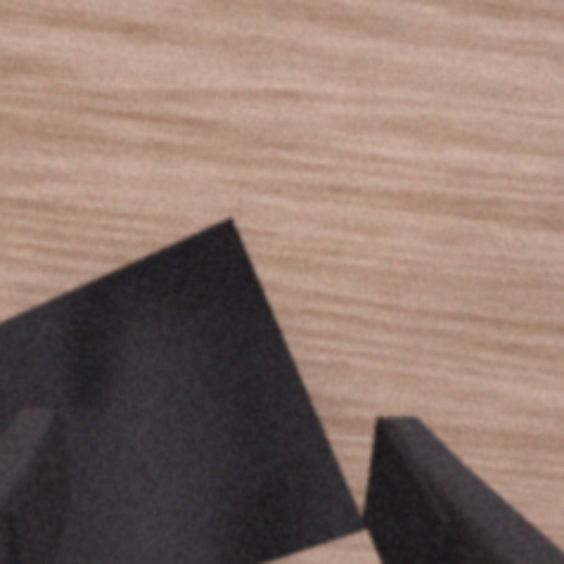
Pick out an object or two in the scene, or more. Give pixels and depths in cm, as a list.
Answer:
- tile [152,423]: 12.9 cm

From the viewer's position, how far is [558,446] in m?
0.147

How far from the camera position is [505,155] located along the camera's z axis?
12.5 centimetres

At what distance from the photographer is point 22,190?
0.113 meters

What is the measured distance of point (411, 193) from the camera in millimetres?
125

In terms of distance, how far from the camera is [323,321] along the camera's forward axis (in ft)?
0.427
